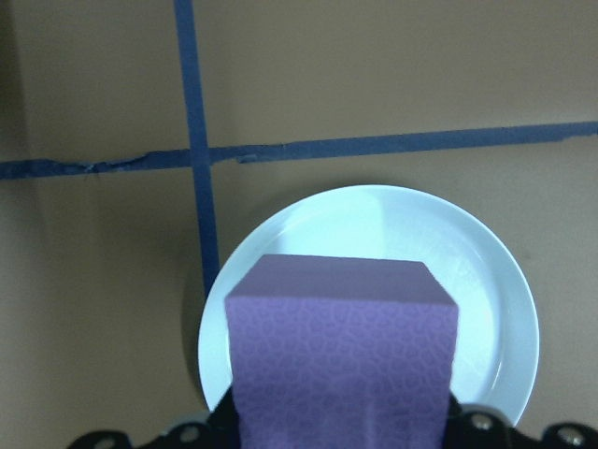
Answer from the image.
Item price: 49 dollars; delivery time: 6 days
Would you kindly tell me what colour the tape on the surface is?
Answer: The tape is dark blue.
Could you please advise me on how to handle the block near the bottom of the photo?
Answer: Please grip it gently on opposite sides and lift it straight up so that it doesn't slip.
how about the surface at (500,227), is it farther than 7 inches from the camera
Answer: Yes
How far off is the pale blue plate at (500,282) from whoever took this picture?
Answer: 9.8 inches
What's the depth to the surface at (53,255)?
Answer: 9.8 inches
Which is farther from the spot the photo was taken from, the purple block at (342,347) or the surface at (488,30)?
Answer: The surface at (488,30)
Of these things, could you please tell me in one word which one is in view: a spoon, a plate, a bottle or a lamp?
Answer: Plate
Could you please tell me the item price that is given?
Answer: The item price given is 49 dollars.
